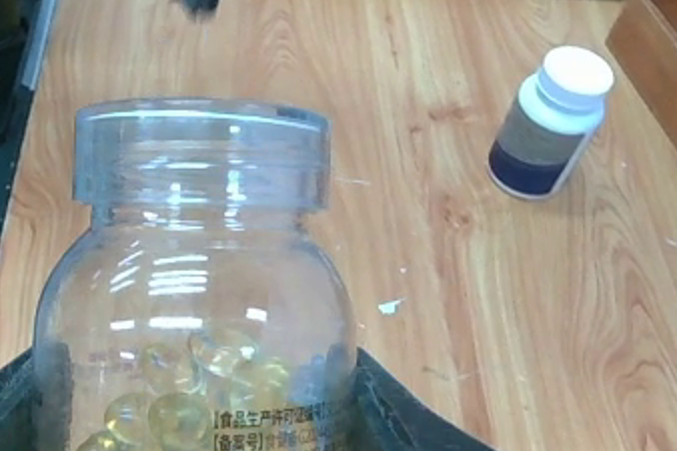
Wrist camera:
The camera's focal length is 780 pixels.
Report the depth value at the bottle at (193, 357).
The bottle at (193, 357) sits about 10.2 cm away.
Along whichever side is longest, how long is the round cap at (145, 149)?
Roughly 3.6 cm at its longest.
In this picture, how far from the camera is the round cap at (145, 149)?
The round cap at (145, 149) sits about 10.3 cm away.
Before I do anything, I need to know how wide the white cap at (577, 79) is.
It measures about 3.8 cm.
